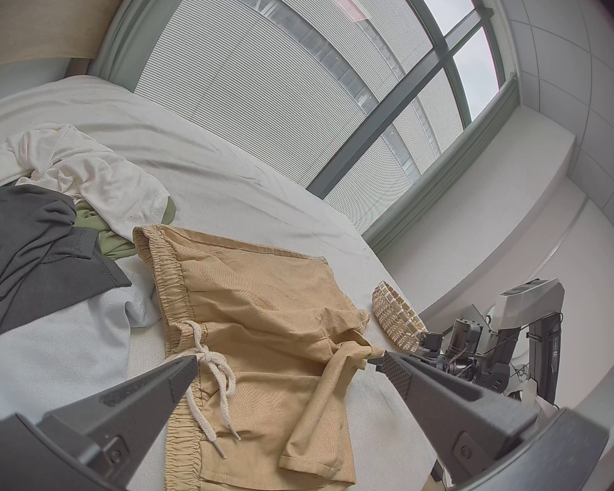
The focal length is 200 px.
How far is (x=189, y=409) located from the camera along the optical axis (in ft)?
0.403

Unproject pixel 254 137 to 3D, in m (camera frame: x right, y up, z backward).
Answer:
(-0.307, 0.667, -1.115)

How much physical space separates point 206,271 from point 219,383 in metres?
0.118

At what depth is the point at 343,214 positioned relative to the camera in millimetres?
1712

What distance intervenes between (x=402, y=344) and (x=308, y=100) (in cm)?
134.5

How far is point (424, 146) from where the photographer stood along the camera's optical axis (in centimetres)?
151.6

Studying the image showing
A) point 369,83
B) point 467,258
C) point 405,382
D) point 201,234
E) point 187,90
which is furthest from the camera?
point 467,258

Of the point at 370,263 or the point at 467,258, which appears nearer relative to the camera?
the point at 370,263

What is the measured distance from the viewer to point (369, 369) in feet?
1.220

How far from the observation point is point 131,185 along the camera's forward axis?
224 mm

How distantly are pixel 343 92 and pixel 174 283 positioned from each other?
4.832 feet

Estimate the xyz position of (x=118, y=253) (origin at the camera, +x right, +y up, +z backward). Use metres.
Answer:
(-0.228, -0.006, -0.178)

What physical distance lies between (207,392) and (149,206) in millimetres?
266

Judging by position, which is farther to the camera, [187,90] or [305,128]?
[305,128]

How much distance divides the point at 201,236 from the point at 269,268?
0.483 ft

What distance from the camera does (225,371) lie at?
169 mm

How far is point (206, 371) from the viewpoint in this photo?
158 millimetres

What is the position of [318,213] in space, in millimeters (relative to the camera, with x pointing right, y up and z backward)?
(64, 170, -1051)

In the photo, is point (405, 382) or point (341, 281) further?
point (341, 281)

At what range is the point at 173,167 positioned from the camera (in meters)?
0.388

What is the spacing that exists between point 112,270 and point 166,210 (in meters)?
0.155

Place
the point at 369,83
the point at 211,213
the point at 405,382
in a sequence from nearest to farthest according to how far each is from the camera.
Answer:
the point at 405,382
the point at 211,213
the point at 369,83

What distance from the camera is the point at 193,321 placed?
17.6 centimetres
